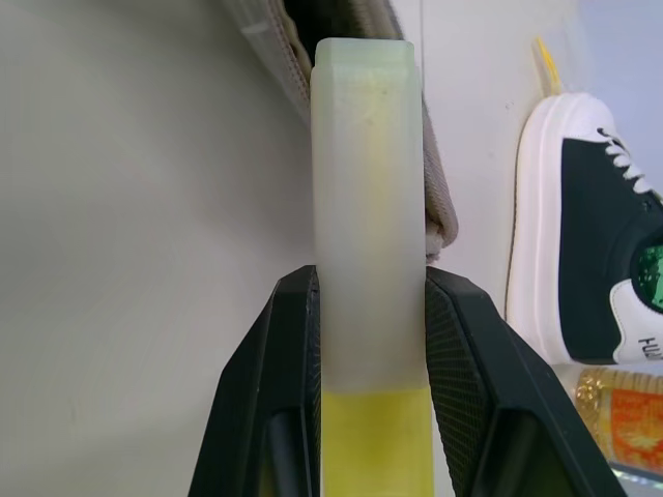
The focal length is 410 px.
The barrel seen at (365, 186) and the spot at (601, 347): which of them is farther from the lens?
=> The spot at (601, 347)
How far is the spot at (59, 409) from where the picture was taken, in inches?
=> 5 inches
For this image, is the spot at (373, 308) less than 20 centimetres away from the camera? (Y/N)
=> Y
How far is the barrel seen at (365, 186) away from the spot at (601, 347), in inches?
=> 11 inches
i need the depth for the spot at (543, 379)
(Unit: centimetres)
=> 6 centimetres
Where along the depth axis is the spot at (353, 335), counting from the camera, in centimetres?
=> 9 centimetres
